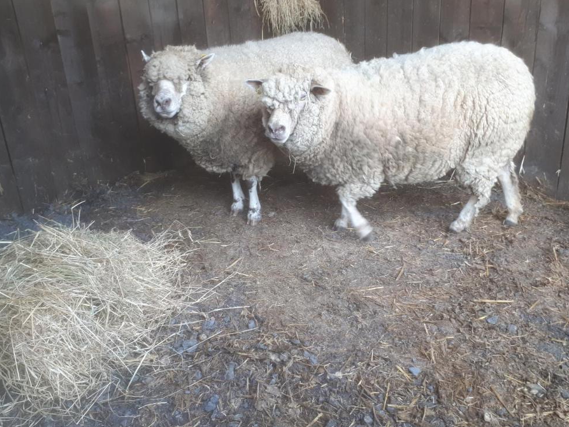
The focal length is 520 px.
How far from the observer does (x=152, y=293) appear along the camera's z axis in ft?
11.9

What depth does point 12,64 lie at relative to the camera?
4.49 metres

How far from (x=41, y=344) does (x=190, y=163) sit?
3621 millimetres

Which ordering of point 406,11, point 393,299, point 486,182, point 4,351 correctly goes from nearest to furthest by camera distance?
point 4,351, point 393,299, point 486,182, point 406,11

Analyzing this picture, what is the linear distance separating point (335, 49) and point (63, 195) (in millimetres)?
3130

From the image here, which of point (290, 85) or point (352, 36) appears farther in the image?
point (352, 36)

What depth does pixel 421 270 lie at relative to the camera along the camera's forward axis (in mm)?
3951

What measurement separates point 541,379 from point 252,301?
6.07ft

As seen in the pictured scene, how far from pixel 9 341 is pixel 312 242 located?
2384 millimetres

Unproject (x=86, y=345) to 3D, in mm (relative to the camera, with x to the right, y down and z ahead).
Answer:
(-1174, 784, 3066)

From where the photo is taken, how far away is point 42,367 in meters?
2.90

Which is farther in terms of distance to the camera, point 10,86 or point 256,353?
point 10,86

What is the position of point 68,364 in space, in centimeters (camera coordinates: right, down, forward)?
(-124, 86, 296)

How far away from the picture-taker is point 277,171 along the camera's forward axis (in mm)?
6105

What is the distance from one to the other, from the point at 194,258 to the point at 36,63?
2349 mm

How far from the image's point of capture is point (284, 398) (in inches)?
110

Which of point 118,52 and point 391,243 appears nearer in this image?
point 391,243

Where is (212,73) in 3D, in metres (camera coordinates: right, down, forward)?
(-0.63, -1.22, 4.47)

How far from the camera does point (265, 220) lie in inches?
191

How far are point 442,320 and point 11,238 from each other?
3588mm

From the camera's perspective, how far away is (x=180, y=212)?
200 inches

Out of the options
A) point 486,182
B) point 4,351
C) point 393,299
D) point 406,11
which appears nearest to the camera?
point 4,351

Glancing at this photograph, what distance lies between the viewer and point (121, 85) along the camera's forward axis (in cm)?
547
